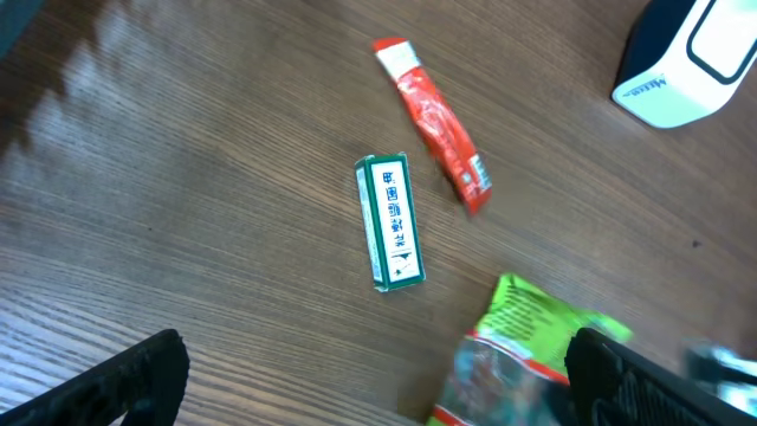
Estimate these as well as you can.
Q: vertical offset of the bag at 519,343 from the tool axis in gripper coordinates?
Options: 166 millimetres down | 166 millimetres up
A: 166 millimetres down
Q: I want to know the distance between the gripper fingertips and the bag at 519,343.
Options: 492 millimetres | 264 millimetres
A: 264 millimetres
